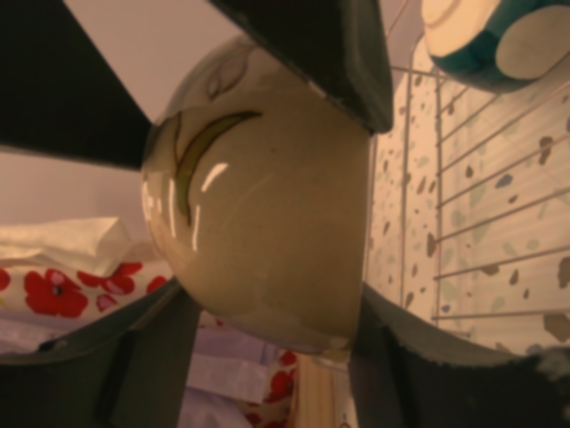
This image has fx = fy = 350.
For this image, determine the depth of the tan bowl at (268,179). 3.0in
